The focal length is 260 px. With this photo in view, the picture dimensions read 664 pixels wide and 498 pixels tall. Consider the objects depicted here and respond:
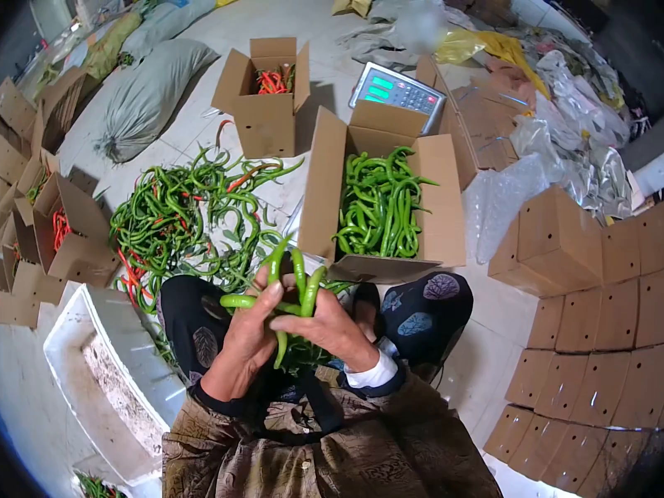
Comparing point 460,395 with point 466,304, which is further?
point 460,395

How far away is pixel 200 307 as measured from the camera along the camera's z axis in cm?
36.8

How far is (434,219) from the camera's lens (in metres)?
0.521

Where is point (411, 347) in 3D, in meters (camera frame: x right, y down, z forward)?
(0.137, 0.173, 0.410)

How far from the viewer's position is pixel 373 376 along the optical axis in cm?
31.0

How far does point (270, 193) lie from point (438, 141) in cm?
58.2

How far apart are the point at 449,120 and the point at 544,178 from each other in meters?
0.607

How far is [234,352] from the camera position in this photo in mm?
274

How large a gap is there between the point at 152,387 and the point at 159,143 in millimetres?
982

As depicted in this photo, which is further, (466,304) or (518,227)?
(518,227)

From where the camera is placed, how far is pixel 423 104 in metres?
0.576

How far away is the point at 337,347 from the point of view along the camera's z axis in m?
0.294

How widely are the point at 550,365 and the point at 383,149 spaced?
101.8 cm

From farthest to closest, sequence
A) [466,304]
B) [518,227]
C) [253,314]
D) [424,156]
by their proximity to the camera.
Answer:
[518,227] > [424,156] > [466,304] > [253,314]

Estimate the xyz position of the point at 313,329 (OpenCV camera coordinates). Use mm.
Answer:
(-22, 97, 298)

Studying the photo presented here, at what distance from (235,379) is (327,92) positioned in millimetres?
1166

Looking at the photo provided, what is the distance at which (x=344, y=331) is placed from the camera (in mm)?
301

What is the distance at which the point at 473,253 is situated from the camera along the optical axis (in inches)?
35.98

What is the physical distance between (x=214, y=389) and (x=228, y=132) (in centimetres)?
97.0

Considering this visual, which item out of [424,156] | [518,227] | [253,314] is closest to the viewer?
[253,314]

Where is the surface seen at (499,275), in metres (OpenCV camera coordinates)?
(0.633, 0.108, 0.816)

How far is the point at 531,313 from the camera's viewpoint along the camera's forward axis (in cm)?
88.3
